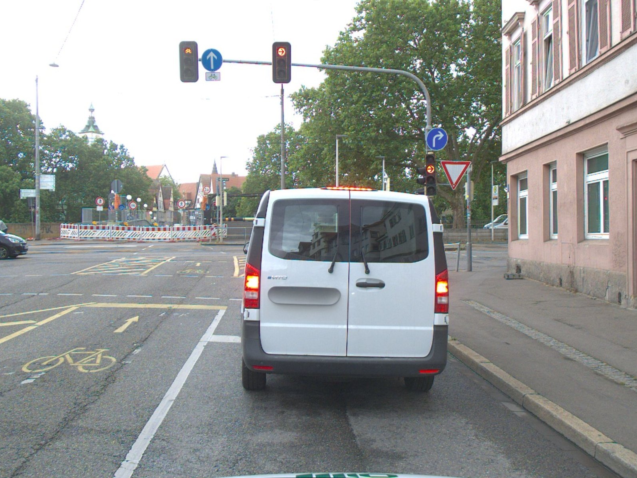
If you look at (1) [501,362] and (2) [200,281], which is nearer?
(1) [501,362]

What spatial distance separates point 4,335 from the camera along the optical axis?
8.83m

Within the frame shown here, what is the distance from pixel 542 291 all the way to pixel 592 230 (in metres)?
1.66

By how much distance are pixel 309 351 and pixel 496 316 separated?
6.52 meters

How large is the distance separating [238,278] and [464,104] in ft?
100

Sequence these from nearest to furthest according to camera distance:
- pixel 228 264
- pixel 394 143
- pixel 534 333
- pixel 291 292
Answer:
1. pixel 291 292
2. pixel 534 333
3. pixel 228 264
4. pixel 394 143

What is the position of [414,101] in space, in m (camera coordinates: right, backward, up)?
(6.76, -45.48, 9.28)

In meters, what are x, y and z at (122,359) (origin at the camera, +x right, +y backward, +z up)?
(-2.29, -7.49, -1.34)

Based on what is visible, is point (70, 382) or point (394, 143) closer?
point (70, 382)

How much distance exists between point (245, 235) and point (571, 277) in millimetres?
35418

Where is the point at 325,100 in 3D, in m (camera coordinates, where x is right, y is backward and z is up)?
(0.44, -44.09, 9.07)

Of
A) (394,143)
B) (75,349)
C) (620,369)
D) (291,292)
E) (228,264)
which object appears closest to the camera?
(291,292)

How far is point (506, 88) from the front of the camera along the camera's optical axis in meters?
19.5

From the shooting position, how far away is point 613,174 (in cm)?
1237

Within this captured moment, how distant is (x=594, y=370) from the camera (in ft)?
23.0

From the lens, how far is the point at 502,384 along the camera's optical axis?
6.55 metres

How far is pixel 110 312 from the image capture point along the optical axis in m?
11.0

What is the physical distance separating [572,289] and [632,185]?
3473mm

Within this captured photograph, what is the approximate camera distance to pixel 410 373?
543cm

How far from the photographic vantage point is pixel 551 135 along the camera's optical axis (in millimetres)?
15465

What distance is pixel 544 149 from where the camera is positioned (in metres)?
16.3

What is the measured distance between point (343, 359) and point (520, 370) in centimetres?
256

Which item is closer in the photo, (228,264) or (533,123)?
(533,123)
